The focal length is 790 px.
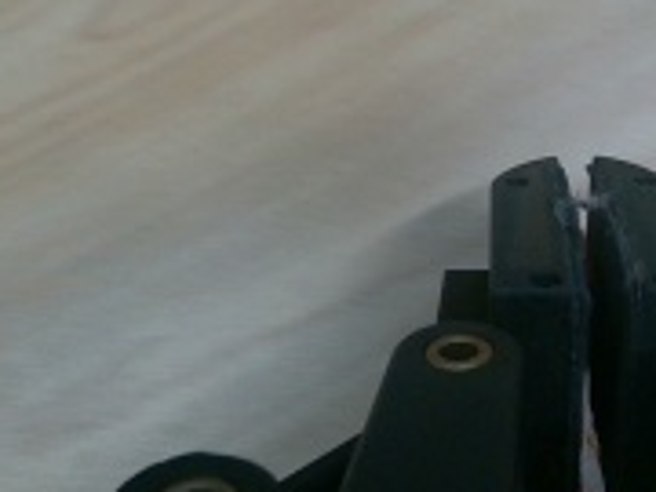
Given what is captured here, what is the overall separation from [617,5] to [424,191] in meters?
0.05

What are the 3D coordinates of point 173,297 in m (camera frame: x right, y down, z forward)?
(-0.021, 0.007, 0.119)

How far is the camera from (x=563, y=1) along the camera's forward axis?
12.6 cm

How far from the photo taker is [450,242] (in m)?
0.12

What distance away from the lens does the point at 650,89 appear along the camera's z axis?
0.12 meters

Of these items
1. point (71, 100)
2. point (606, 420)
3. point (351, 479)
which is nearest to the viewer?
point (351, 479)

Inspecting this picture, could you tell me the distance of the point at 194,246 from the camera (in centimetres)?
12.1

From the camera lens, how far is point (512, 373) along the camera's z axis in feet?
0.22

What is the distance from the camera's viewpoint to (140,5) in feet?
0.46

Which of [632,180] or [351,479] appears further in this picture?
[632,180]

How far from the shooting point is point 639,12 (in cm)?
12.3

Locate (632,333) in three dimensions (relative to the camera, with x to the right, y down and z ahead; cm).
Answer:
(2.9, 0.9, 7.2)

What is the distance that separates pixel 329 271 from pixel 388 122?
2.5cm

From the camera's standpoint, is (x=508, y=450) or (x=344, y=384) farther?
(x=344, y=384)

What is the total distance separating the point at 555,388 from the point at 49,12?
0.351ft

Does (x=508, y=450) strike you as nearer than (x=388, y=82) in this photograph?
Yes

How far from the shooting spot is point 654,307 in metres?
0.07

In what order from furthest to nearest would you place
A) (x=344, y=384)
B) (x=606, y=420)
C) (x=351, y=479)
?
(x=344, y=384)
(x=606, y=420)
(x=351, y=479)

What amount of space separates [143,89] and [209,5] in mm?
18

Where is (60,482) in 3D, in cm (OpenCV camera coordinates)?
(-3.3, 3.0, 11.3)

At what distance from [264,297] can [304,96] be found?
33 millimetres

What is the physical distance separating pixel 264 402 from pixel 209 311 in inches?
0.61

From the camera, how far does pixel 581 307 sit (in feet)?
0.25
